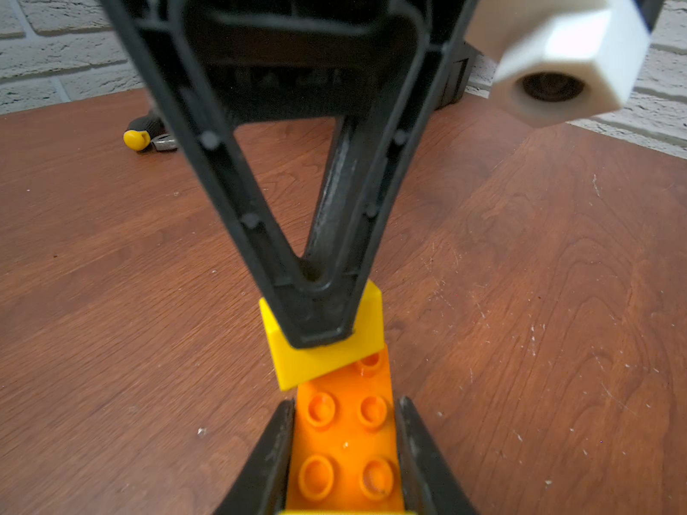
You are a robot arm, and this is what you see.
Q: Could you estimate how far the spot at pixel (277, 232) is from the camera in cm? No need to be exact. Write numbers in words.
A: Seven centimetres.
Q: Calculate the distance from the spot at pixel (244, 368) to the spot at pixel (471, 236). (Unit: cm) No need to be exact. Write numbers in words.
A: Twenty-one centimetres.
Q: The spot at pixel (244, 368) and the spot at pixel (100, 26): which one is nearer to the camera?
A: The spot at pixel (244, 368).
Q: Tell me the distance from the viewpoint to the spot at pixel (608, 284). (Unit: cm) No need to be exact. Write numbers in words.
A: Twenty-three centimetres.
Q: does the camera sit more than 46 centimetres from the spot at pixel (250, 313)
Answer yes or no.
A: No.
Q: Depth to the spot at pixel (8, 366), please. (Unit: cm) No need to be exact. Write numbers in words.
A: Fifteen centimetres.
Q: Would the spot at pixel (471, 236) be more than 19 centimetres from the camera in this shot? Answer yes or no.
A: Yes.
